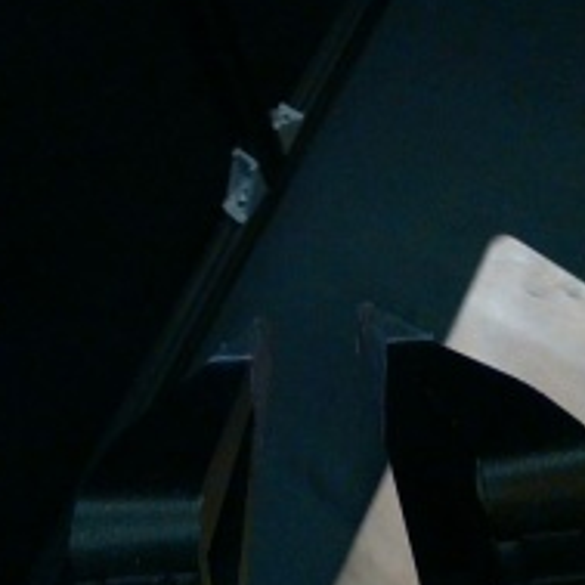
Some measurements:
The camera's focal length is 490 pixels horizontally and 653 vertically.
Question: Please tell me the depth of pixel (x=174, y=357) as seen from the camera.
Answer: The camera sees pixel (x=174, y=357) at a depth of 37.4 centimetres.

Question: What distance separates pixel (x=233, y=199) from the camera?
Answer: Relative to the camera, pixel (x=233, y=199) sits at a depth of 38.2 centimetres.

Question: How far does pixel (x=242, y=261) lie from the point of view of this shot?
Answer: The range from the camera to pixel (x=242, y=261) is 39.5 centimetres.

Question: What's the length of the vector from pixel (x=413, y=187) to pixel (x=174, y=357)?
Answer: The estimated distance from pixel (x=174, y=357) to pixel (x=413, y=187) is 21.0 centimetres.

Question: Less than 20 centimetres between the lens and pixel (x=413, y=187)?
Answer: no

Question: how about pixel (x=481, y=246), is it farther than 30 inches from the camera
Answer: no

